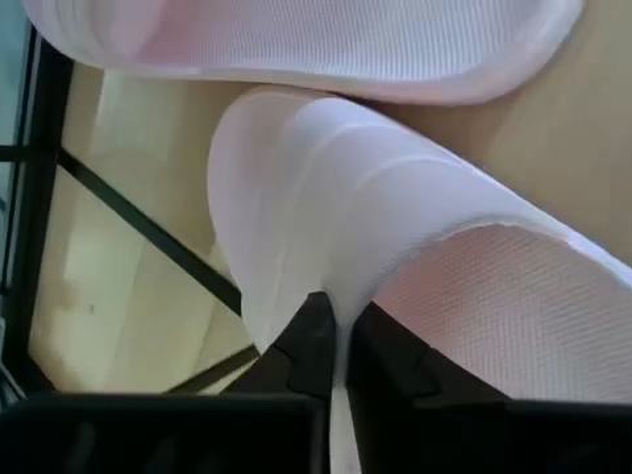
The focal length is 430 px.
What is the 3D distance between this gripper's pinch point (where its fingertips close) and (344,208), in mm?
28

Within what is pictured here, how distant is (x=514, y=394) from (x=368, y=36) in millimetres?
126

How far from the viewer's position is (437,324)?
0.143 metres

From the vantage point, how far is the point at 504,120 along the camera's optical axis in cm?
13.3

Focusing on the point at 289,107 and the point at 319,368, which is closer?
the point at 319,368

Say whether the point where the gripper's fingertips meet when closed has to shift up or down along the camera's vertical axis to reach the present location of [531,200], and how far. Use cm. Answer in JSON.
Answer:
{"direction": "up", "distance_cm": 3.1}

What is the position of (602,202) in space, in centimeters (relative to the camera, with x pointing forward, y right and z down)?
(12.3, 8.1, -1.0)

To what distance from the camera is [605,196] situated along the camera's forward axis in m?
0.123

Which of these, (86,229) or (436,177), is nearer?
(436,177)

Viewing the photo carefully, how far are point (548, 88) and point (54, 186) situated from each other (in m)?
0.265

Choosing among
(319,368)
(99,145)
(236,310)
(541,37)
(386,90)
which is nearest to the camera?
(319,368)

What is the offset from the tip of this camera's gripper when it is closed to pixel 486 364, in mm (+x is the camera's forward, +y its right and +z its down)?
(29, 50, 21)

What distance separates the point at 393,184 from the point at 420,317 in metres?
0.054

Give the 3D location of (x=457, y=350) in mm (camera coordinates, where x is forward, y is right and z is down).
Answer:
(142, 46, 38)

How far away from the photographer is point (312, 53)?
0.501 ft

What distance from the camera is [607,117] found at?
12.1cm

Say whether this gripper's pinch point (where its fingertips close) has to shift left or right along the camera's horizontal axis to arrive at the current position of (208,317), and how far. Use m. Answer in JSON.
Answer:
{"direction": "left", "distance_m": 0.057}

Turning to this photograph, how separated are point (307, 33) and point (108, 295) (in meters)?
0.179

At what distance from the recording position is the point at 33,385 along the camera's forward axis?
0.283 meters

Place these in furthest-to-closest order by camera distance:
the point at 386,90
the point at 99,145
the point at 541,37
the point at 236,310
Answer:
the point at 99,145
the point at 236,310
the point at 386,90
the point at 541,37

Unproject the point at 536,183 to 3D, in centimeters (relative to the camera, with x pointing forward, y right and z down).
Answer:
(13.1, 6.6, -1.6)

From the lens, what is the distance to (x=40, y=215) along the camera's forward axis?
0.877ft

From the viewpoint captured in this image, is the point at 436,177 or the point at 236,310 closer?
the point at 436,177

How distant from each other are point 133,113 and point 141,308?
102mm

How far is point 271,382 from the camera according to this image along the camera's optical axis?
0.063 m

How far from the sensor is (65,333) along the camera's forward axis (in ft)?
0.875

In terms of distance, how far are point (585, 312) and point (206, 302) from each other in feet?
0.494
